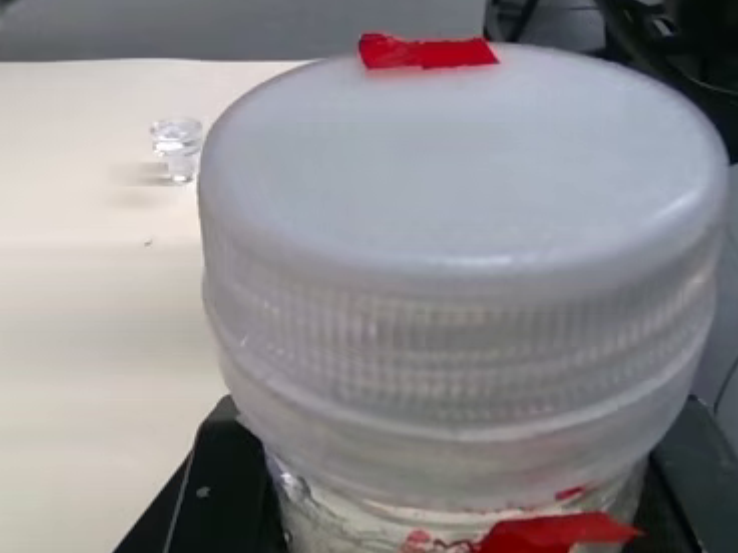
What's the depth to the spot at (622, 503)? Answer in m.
0.062 m.

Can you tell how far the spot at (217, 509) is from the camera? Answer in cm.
6.2 cm.

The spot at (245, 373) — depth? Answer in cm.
5.9 cm.

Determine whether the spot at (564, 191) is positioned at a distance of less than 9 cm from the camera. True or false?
True.

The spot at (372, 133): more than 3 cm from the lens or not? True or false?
True.

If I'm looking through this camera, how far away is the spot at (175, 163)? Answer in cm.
43.9 cm.

